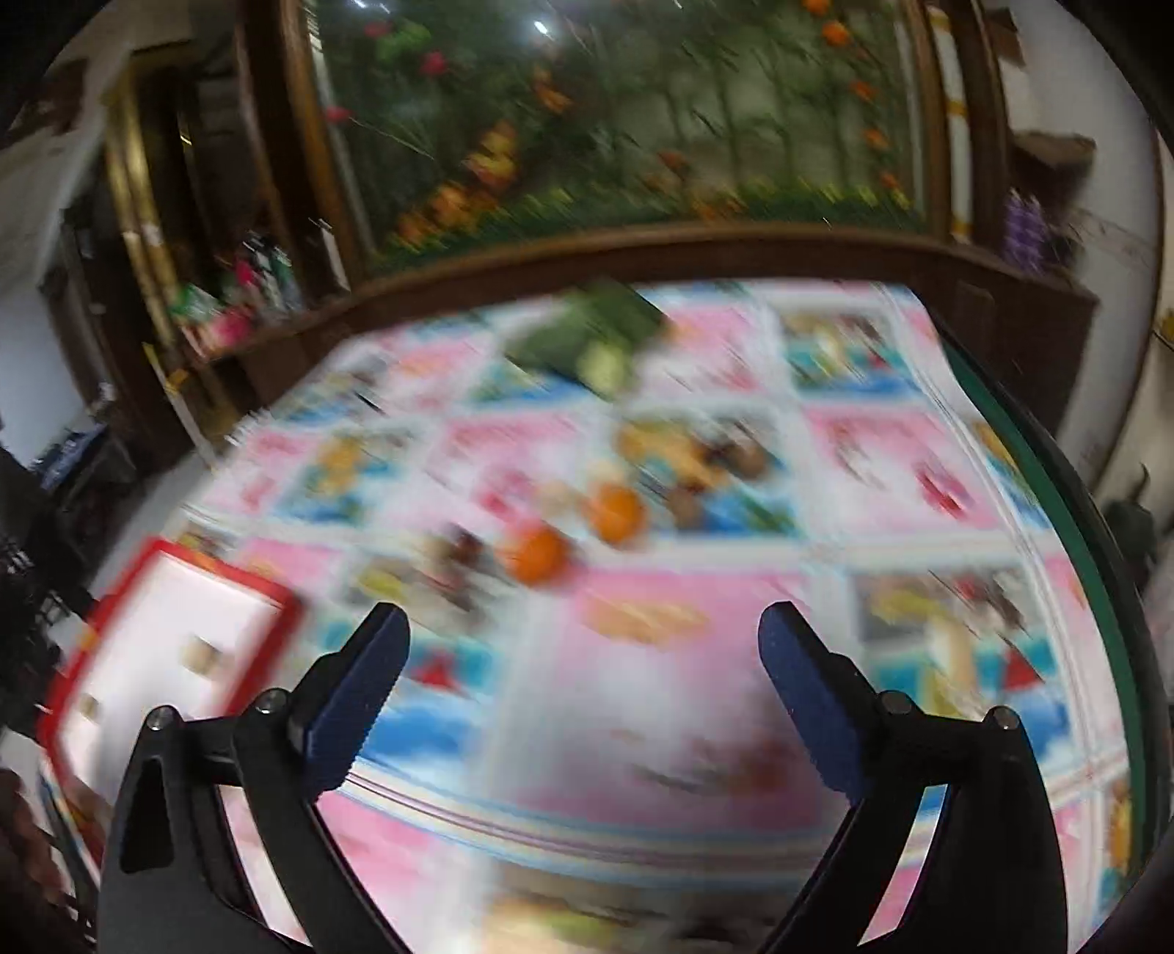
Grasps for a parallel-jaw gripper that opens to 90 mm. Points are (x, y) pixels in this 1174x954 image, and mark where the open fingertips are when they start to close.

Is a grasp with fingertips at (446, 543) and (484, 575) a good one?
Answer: Yes

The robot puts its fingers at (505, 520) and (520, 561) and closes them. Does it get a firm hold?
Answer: No

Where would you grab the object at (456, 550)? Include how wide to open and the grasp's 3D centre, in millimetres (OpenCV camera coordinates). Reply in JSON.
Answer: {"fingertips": [[406, 573], [520, 540]], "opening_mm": 67, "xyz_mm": [-65, 40, 237]}

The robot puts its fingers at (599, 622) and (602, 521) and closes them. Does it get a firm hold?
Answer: No

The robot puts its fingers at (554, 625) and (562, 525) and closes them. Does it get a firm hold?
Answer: Yes

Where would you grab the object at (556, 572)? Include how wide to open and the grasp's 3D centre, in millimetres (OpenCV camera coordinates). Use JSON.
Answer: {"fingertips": [[494, 550], [604, 599]], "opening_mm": 68, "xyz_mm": [-18, 43, 216]}

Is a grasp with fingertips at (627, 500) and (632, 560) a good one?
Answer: Yes

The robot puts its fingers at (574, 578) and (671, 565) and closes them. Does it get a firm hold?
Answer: No

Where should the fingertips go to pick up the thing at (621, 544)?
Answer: [[573, 537], [666, 521]]

